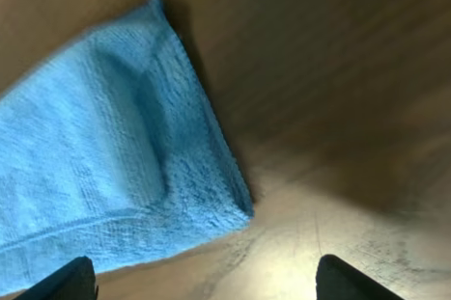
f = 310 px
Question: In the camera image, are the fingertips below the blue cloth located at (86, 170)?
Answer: Yes.

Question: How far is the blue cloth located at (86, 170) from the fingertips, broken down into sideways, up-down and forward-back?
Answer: 5.3 cm left, 1.0 cm up, 5.7 cm forward.

